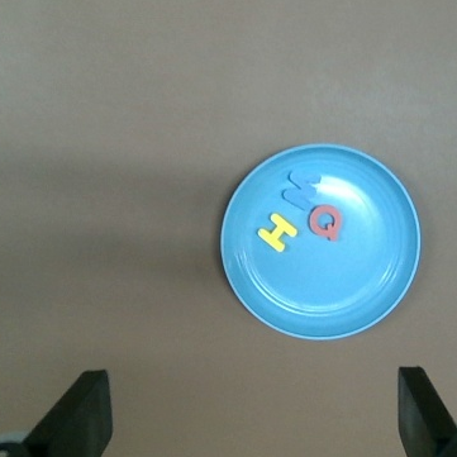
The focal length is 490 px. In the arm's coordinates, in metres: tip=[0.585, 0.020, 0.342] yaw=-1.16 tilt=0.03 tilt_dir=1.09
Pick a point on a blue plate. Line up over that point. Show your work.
Blue plate: pixel (319, 238)
Spot straight below the gripper: (280, 225)
Error right in the picture ≈ 0.040 m
Error up in the picture ≈ -0.015 m
Picture right, in the arm's axes = (cos(yaw), sin(yaw)) = (cos(-1.16), sin(-1.16)) = (0.399, -0.917)
Picture up, in the arm's axes = (-sin(yaw), cos(yaw)) = (0.917, 0.399)
Move = error right × picture right + error up × picture up = 0.040 × (0.399, -0.917) + (-0.015) × (0.917, 0.399) = (0.002, -0.043) m
Goal = tip + move = (0.585, 0.020) + (0.002, -0.043) = (0.587, -0.023) m
Distance to move = √(0.002² + (-0.043)²) = 0.043 m
Lined up before the move (within 0.02 m)? 0.043 ≥ 0.02, so no
